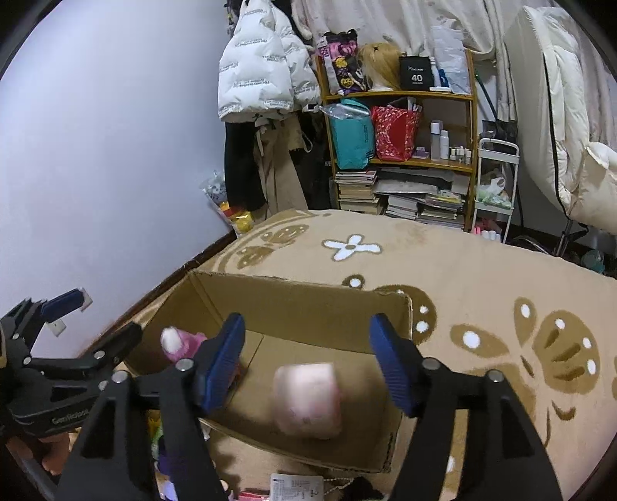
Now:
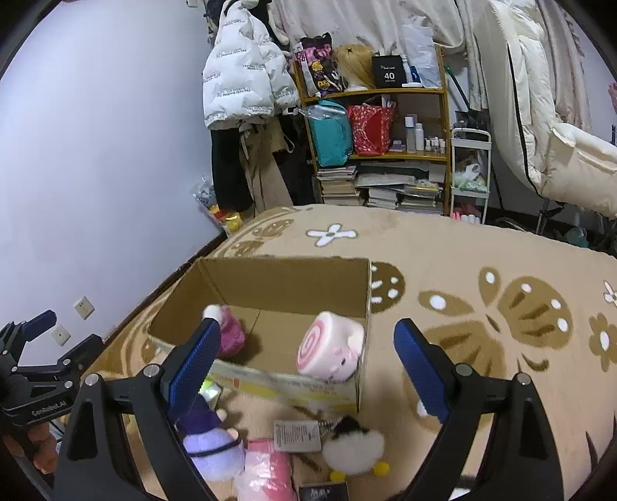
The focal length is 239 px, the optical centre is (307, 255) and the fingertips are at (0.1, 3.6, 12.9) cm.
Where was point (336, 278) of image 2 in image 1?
[362, 311]
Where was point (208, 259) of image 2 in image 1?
[203, 272]
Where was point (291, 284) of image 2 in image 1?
[304, 313]
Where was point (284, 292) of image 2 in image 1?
[293, 321]
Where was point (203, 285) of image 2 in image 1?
[197, 301]
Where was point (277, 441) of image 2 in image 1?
[274, 496]
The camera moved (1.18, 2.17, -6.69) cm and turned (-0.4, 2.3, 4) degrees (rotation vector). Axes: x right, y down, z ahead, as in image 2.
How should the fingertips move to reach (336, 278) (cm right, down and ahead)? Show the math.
In image 1: (362, 311)
Lens distortion: too large to triangulate
Estimated depth ≈ 28.2 cm
Right of the camera = (x - centre x) × depth / focal length = (336 - 307) × 28.2 / 239 = 3.4 cm
Down from the camera = (y - centre y) × depth / focal length = (278 - 255) × 28.2 / 239 = 2.7 cm
From the fingertips = (right, down, depth) - fingertips = (3.4, 2.7, 28.2) - (0.1, 3.6, 12.9) = (3.3, -0.9, 15.3) cm
Between the fingers? no
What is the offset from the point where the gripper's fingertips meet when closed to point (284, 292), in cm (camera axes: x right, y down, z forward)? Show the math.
In image 1: (293, 321)
Lens distortion: small
Without the rotation = (293, 321) rotated by (0.4, -2.3, -4) degrees = (288, 321)
Shift in y = 321 - 292 = 29 px
Pixels from centre = 321 - 255 = 66 px
Depth = (focal length × move down - pixels from centre × move ahead) / shift = (239 × 2.17 - 66 × (-6.69)) / 29 = (518.63 - (-441.54)) / 29 = 960.17 / 29 = 33.1 cm
Right of the camera = (x - centre x) × depth / focal length = (284 - 307) × 33.1 / 239 = -3.2 cm
Down from the camera = (y - centre y) × depth / focal length = (292 - 255) × 33.1 / 239 = 5.1 cm
From the fingertips = (right, down, depth) - fingertips = (-3.2, 5.1, 33.1) - (0.1, 3.6, 12.9) = (-3.3, 1.5, 20.2) cm
Between the fingers? no
